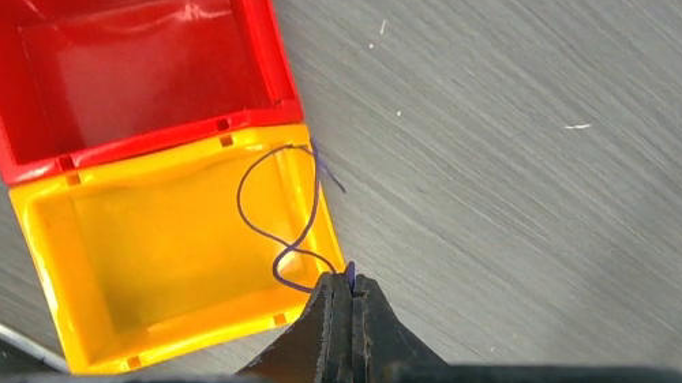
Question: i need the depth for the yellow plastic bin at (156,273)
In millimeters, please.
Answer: Estimated at 382 mm.

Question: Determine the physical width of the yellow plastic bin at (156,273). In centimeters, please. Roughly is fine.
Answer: About 16 cm, judging by the image.

